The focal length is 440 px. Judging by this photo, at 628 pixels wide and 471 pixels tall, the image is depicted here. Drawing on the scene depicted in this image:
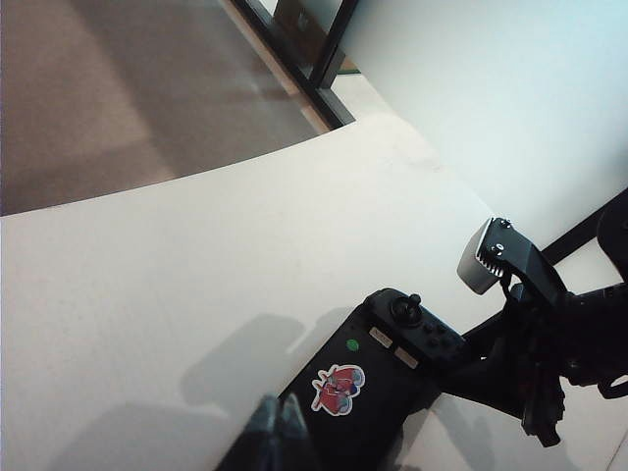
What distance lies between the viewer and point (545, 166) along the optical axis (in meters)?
1.18

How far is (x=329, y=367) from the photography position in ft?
1.11

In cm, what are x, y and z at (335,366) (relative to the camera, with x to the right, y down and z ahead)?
(1.0, 10.0, 34.2)

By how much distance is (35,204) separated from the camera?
114.5cm

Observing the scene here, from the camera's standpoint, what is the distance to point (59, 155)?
124.9cm

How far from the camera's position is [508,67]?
1.18 meters

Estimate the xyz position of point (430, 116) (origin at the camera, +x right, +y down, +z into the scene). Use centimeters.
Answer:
(34.4, -38.4, 142.3)

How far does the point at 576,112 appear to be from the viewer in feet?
3.54

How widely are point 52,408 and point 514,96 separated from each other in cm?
122.9

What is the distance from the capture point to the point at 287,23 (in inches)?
76.34

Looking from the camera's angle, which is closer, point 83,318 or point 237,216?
point 83,318

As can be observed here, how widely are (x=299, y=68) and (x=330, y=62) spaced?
0.18 metres

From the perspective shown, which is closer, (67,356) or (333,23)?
(67,356)

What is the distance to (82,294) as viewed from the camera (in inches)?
12.89

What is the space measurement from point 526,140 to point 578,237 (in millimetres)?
288

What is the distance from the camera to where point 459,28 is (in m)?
1.26

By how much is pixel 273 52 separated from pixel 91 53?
74.7 cm

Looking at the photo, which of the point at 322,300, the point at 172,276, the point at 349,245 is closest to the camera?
the point at 172,276

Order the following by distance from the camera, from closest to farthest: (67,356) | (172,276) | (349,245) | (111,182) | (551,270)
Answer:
(67,356) < (551,270) < (172,276) < (349,245) < (111,182)

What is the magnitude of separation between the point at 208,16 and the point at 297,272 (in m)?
1.87

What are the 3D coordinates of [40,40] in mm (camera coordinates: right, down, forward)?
(-926, -645, 1465)

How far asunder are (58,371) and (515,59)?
1222mm

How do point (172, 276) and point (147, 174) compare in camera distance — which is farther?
point (147, 174)
